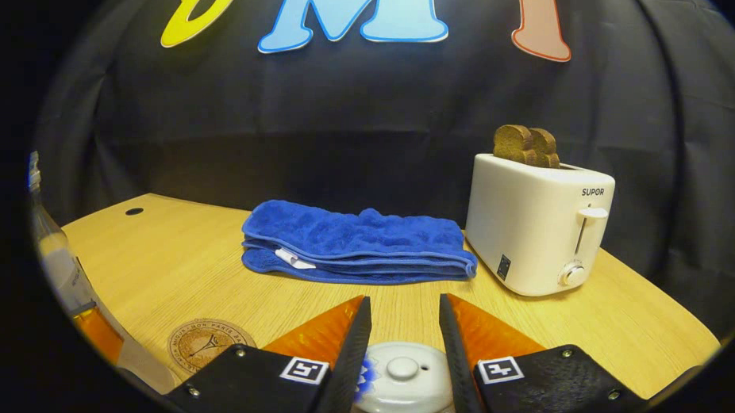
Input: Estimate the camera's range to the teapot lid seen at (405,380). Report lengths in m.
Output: 0.086m, roughly.
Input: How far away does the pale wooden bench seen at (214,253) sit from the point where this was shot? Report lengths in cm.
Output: The pale wooden bench seen at (214,253) sits about 33.5cm away.
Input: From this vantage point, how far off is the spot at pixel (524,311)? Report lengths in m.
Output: Roughly 0.214m.
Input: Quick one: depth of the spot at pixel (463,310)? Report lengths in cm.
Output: Close to 11.7cm.
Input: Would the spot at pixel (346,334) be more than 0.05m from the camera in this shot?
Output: yes
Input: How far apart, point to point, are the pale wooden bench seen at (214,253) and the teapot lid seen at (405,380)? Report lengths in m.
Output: approx 0.351m
